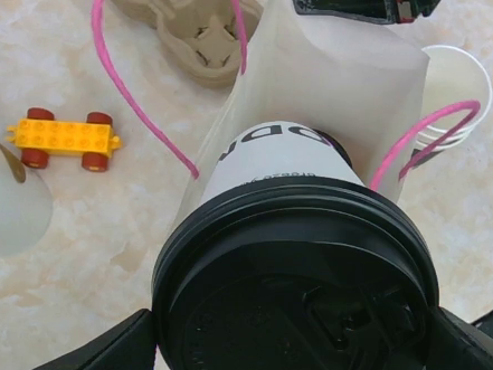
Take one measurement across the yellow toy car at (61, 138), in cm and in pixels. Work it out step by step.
True span ~ 12.1 cm
Opposite edges: (6, 136), (121, 142)
Span in pixels = sqrt((121 - 6)**2 + (142 - 136)**2) = 115 px
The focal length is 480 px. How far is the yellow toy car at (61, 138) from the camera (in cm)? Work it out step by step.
Distance = focal length * true span / span in pixels = 480 * 12.1 / 115 = 50.5 cm
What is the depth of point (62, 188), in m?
0.53
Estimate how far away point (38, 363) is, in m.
0.50
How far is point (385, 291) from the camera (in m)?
0.13
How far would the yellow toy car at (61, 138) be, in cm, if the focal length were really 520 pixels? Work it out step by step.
Distance = focal length * true span / span in pixels = 520 * 12.1 / 115 = 54.7 cm
